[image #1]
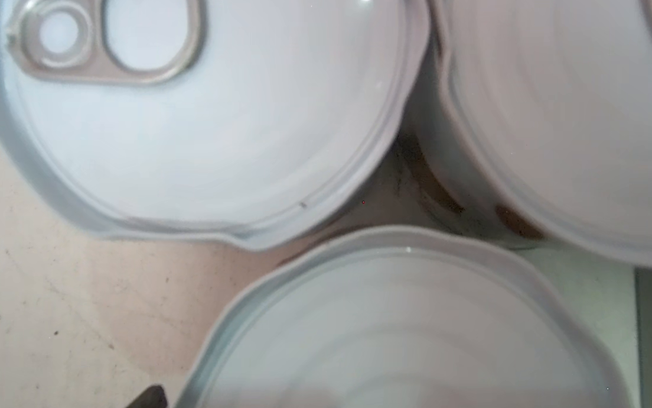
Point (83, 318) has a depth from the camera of 0.128 metres.
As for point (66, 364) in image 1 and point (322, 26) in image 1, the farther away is point (66, 364) in image 1.
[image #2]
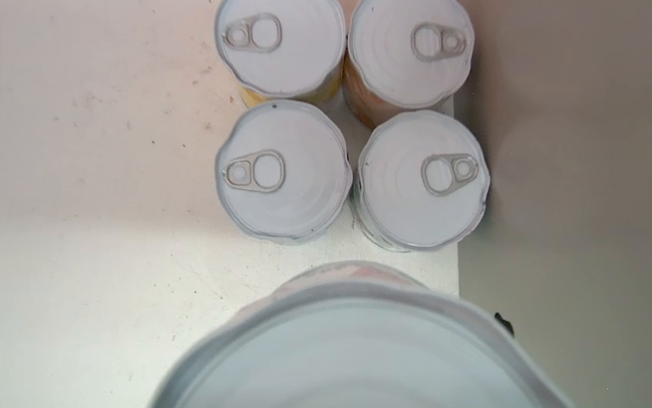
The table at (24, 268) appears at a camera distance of 0.273 metres.
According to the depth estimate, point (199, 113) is 0.283 metres from the camera.
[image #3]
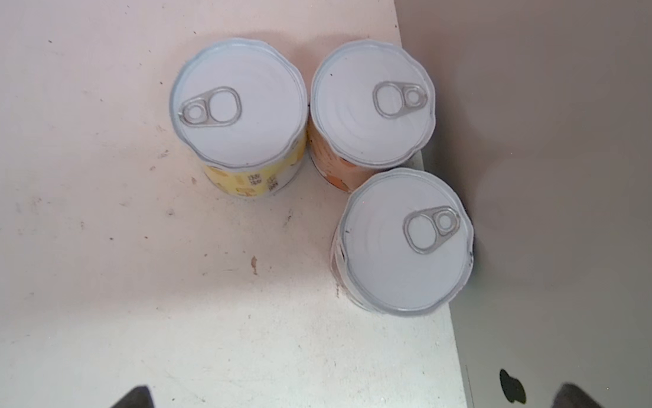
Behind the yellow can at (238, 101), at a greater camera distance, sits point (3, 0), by 0.070 metres.
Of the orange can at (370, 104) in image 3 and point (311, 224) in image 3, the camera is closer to the orange can at (370, 104) in image 3.
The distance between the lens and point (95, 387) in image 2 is 0.266 metres.
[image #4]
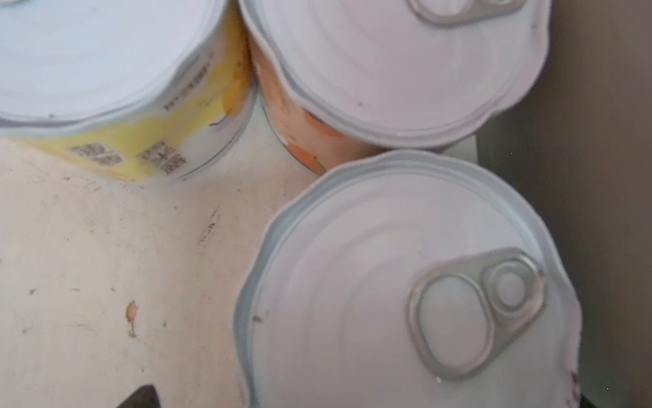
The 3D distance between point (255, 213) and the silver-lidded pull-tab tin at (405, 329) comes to 0.077 metres.
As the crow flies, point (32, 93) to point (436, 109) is 0.084 metres.
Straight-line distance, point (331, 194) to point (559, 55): 0.077 metres.
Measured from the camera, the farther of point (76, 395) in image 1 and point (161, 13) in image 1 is point (76, 395) in image 1.
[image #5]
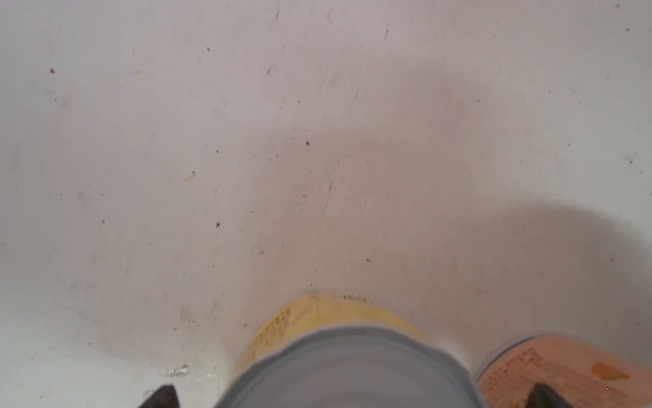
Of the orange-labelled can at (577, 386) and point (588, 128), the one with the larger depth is point (588, 128).
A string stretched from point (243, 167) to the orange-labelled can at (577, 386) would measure 0.125 metres.
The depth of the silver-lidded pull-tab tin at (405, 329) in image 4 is 0.079 metres.
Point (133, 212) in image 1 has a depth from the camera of 0.067 metres.
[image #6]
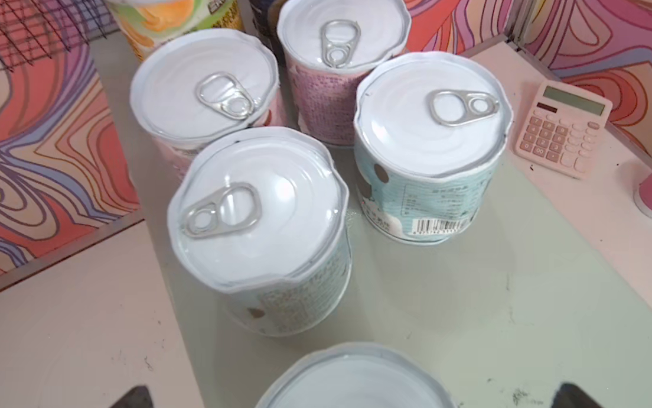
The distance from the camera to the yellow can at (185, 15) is 0.224 metres.
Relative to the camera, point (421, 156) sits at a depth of 0.175 metres.
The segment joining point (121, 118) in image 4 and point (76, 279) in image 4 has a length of 0.077 metres.
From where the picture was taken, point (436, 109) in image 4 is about 0.089 metres away.
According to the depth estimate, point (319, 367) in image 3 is 0.253 metres from the camera.
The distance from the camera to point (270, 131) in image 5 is 0.153 metres.
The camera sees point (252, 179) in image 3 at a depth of 0.229 metres.
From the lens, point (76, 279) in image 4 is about 0.135 metres away.
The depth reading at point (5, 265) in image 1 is 0.130 metres.
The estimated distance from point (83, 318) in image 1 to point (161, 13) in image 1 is 0.099 metres.
